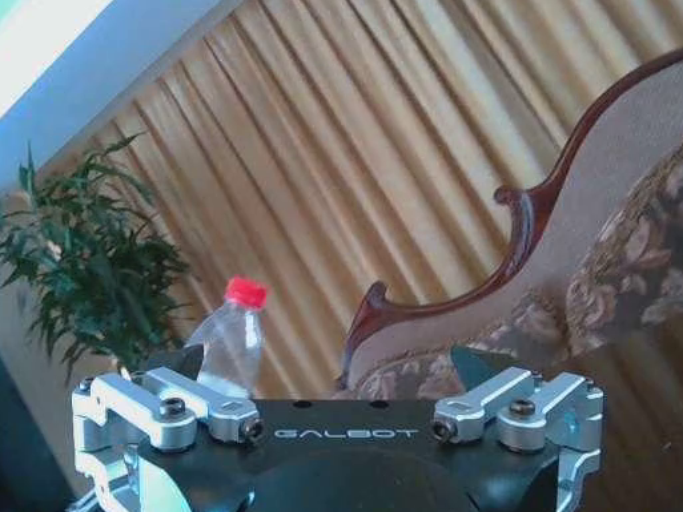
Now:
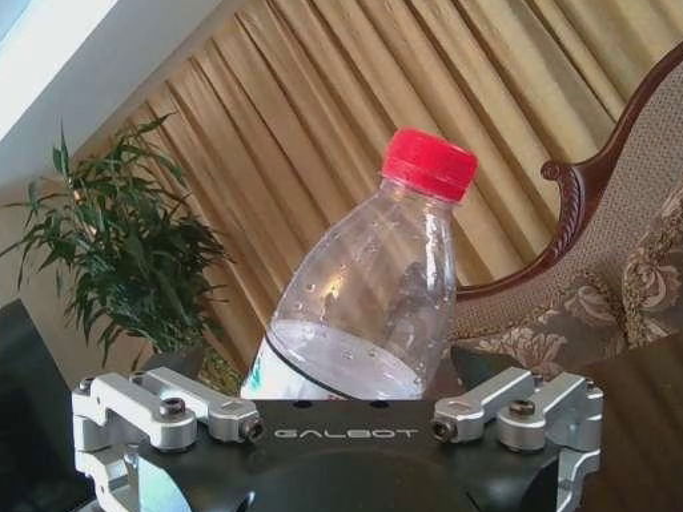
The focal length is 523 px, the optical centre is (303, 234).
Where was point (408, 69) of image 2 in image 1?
[370, 97]
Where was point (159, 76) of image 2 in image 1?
[126, 96]
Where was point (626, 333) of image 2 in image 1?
[570, 348]
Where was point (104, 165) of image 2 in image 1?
[71, 183]
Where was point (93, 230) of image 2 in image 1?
[58, 248]
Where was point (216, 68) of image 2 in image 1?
[183, 89]
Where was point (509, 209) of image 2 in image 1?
[464, 231]
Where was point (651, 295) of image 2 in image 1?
[591, 313]
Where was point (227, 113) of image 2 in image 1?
[194, 134]
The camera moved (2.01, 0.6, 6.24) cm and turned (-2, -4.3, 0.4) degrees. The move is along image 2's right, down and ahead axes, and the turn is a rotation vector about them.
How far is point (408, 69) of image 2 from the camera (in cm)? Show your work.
In image 1: (370, 97)
Lens distortion: small
With the camera's turn undone = (370, 97) rotated by (2, 4.3, -0.4) degrees = (410, 75)
Disparity in y = 75 - 69 = 6 px, too small to triangulate
Depth ~ 224.9 cm
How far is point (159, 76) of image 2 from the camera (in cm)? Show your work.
In image 1: (126, 96)
Lens distortion: small
With the camera's turn undone = (126, 96) rotated by (2, 4.3, -0.4) degrees = (166, 81)
Disparity in x = 166 - 159 = 7 px, too small to triangulate
Depth ~ 275.6 cm
